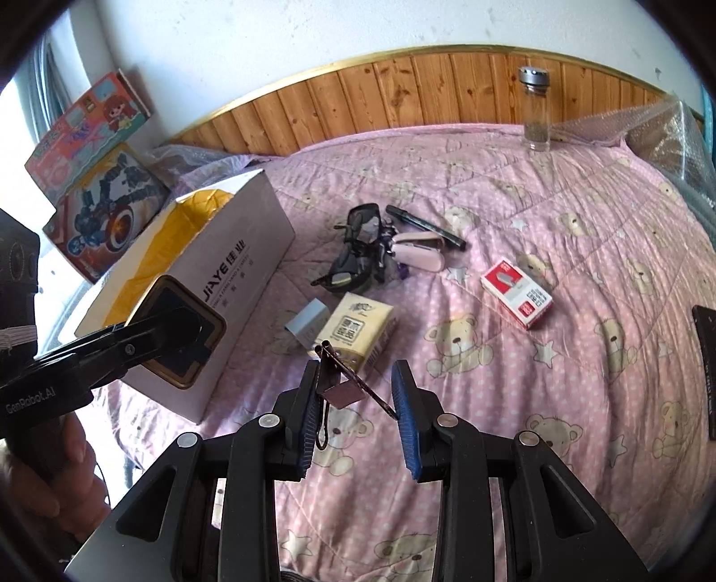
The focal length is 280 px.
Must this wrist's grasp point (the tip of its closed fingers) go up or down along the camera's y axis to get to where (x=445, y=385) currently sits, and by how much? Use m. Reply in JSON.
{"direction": "down", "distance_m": 0.036}

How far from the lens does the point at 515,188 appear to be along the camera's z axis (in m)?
0.355

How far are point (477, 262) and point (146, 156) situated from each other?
1.084 metres

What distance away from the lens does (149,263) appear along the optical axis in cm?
38.1

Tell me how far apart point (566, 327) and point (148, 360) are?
311mm

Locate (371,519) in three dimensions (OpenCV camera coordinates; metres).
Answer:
(0.013, 0.163, 0.155)

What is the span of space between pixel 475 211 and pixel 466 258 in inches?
3.65

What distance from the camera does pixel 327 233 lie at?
1.287 ft

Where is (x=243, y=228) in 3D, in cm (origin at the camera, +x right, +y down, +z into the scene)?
(-13.1, -8.2, 30.2)

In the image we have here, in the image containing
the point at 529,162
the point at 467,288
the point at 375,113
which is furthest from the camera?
the point at 375,113

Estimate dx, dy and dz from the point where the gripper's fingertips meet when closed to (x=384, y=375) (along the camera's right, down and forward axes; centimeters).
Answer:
(2.5, 3.1, 10.3)

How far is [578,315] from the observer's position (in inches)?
8.06

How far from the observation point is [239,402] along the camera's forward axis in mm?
250

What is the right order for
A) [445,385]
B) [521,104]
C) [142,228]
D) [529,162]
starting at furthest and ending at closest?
[142,228], [521,104], [529,162], [445,385]

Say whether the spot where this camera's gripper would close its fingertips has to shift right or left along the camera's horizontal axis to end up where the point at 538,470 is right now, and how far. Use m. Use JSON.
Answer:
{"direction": "right", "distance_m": 0.048}

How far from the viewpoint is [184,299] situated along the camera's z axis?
0.383ft

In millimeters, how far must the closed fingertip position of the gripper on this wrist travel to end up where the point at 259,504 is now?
85

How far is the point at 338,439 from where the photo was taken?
20.6 cm

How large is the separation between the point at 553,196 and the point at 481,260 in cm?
20.5

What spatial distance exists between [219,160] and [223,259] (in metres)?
0.707

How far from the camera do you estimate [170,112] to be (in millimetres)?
664

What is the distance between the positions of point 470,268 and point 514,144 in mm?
416

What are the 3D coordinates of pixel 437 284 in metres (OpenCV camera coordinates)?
(0.088, -0.014, 0.281)

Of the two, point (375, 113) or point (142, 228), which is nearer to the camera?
point (375, 113)

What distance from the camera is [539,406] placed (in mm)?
172

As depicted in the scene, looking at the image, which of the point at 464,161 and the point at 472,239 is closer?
the point at 472,239

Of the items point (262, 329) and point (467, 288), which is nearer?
point (467, 288)
